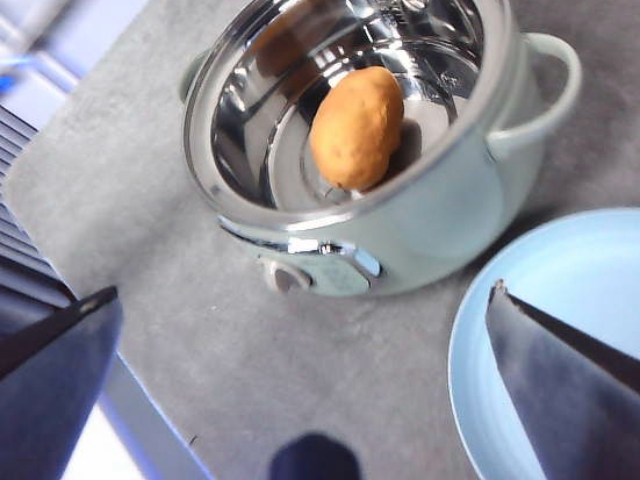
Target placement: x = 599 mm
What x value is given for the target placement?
599 mm
How much length does the golden-brown potato near <358, 126> have in cm? Format: JSON
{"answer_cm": 9.4}
Determine whether the golden-brown potato near <358, 126> is narrower than 3 cm. Format: JSON
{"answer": false}
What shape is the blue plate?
The blue plate is round.
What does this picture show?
A gripper is over a grey surface with a light green pot holding a potato-like object, next to a light blue plate.
